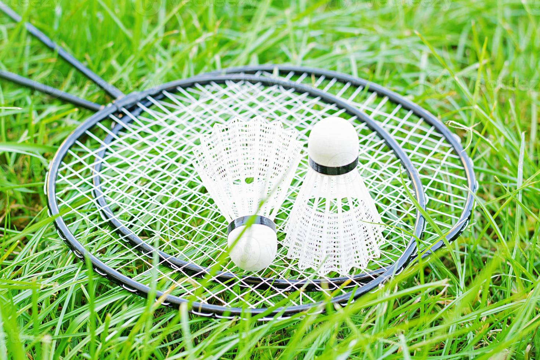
### Relative to the camera, is pixel column 245, row 244 nearer than pixel column 517, row 79?
A: No B: Yes
B

### Relative to the camera, is pixel column 508, row 220 nearer than the black band on shuttlecock at pixel column 334, row 169?
A: Yes B: No
B

### Camera distance of the shuttlecock cork tip at pixel column 333, row 142?
A: 190 centimetres B: 21 centimetres C: 91 centimetres D: 44 centimetres
D

### What's the z-distance of pixel column 281, row 146 from the camera?
A: 49 centimetres B: 73 centimetres
A

### how far away is pixel column 508, row 220 from the black band on shuttlecock at pixel column 334, row 169
A: 15 centimetres B: 29 centimetres
A

### What's the distance between pixel column 517, row 79 and the shuttlecock cork tip at pixel column 333, row 142?
A: 17 centimetres B: 45 centimetres C: 28 centimetres
C

